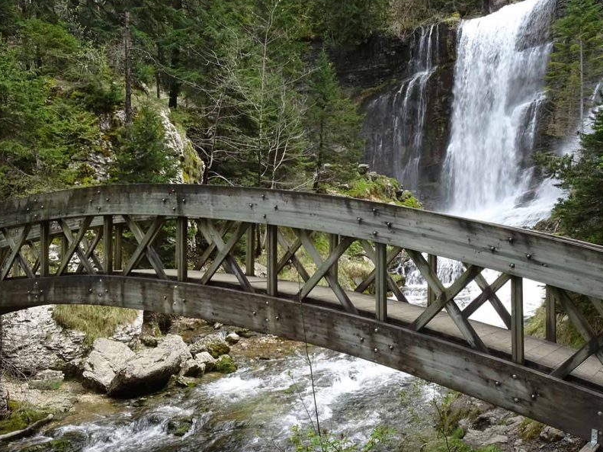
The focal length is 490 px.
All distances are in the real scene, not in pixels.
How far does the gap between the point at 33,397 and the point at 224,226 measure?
657cm

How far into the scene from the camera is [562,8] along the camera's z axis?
1100 inches

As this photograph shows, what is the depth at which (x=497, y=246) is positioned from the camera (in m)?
4.19

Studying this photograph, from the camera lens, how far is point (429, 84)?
104 ft

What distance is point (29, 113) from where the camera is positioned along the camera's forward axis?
11.0 meters

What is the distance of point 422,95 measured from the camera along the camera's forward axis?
3189cm

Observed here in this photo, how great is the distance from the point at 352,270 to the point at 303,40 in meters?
24.1

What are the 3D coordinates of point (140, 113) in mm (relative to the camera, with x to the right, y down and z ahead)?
(-5242, -3660, 15953)

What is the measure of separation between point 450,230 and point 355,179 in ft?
64.7

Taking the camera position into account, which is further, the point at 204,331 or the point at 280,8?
the point at 280,8

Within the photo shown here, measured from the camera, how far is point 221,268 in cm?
1112

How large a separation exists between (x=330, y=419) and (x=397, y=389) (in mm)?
1920

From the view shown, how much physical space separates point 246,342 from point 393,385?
4.84m

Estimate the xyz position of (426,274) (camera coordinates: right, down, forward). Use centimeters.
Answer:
(118, 46, 463)

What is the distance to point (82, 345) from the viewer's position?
11.9 meters

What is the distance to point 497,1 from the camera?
116 feet

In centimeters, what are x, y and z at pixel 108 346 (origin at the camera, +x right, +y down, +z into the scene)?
(-455, 284, 1161)

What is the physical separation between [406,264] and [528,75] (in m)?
14.8

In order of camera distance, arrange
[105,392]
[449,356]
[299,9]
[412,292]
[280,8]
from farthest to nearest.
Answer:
[299,9] → [280,8] → [412,292] → [105,392] → [449,356]

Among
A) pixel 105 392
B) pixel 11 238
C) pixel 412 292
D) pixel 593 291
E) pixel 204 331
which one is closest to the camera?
pixel 593 291

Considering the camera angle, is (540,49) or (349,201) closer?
(349,201)

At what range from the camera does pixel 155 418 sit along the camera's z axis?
30.6ft

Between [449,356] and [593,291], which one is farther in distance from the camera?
[449,356]
